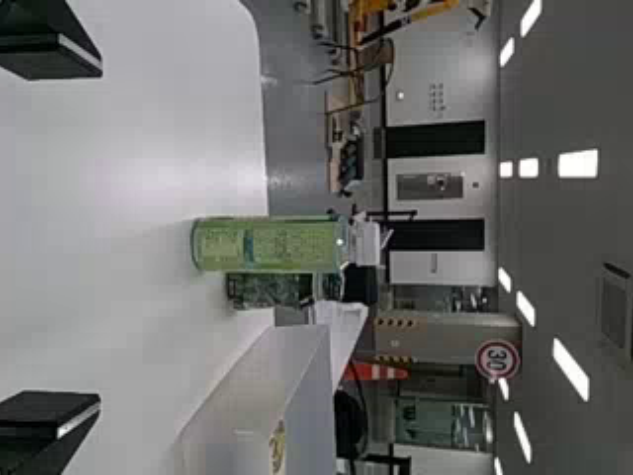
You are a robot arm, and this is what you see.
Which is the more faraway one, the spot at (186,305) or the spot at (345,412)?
spot at (345,412)
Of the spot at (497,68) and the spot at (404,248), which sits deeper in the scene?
spot at (404,248)
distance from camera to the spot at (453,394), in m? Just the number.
8.58
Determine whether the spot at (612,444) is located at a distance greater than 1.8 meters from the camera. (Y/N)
Y.
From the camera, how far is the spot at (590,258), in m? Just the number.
4.37
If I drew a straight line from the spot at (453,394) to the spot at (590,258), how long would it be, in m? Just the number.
5.14
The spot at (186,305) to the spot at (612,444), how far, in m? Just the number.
4.83
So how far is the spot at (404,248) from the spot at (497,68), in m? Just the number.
3.56
